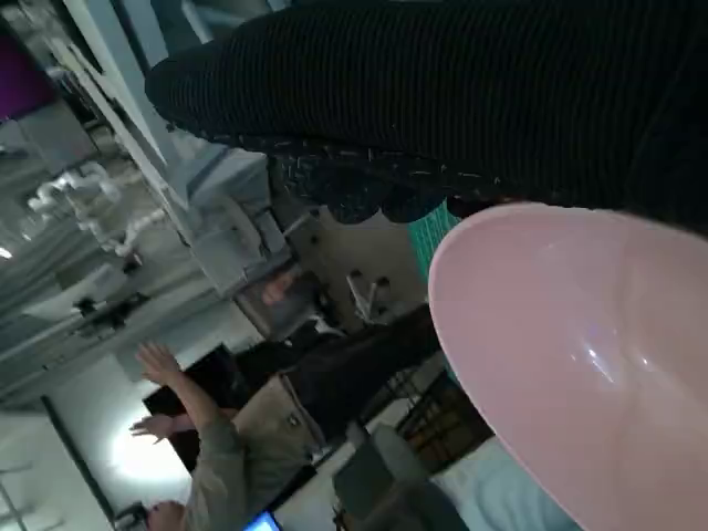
sensor-to-person at x=232, y=454 distance: 123.0 centimeters
nearer the camera, the point at x=602, y=63 or the point at x=294, y=453: the point at x=602, y=63
the point at x=551, y=344 vs the point at x=233, y=474 nearer camera: the point at x=551, y=344
camera range to the point at x=551, y=297: 17.9 centimeters
